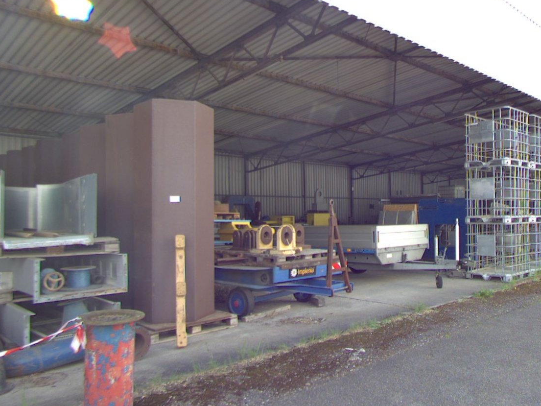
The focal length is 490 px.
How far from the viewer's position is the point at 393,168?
30541mm

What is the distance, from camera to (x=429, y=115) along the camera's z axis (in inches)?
702

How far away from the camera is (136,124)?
19.8ft

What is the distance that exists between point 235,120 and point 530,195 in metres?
10.6

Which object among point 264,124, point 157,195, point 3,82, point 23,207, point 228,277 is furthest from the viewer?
point 264,124

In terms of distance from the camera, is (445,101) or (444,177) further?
(444,177)

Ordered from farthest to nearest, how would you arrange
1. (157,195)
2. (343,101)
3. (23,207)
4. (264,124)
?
1. (264,124)
2. (343,101)
3. (23,207)
4. (157,195)

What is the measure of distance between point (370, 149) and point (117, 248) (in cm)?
1932

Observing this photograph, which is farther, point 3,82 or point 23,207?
point 3,82

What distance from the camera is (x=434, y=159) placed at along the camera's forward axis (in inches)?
1114

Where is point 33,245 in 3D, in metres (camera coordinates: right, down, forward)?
(-2.15, 0.37, 4.77)

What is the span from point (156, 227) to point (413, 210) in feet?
30.2

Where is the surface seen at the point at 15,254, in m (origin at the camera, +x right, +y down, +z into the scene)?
(-2.51, 0.49, 5.18)

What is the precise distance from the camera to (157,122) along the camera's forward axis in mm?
5781

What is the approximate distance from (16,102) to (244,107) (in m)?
6.31

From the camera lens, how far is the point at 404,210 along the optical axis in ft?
44.4

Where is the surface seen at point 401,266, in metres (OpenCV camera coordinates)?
(2.54, 1.17, 9.17)

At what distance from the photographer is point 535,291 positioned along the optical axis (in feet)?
27.2

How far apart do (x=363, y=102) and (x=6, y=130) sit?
11.7 metres

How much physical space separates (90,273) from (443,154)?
976 inches

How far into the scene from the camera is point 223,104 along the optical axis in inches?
604

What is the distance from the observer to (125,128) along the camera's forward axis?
6.62 meters

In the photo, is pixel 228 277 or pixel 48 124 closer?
pixel 228 277
